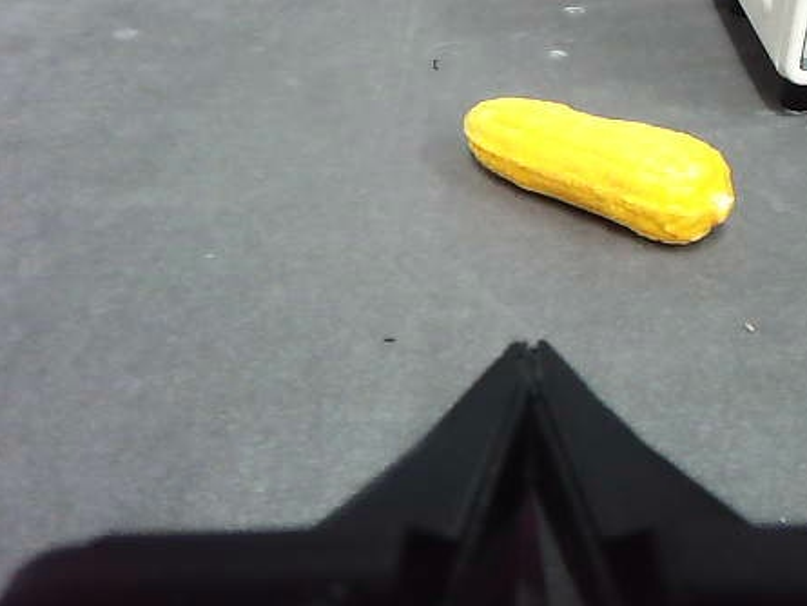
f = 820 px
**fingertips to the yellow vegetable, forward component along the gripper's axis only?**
20.4 cm

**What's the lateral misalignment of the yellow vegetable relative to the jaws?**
right 5.0 cm

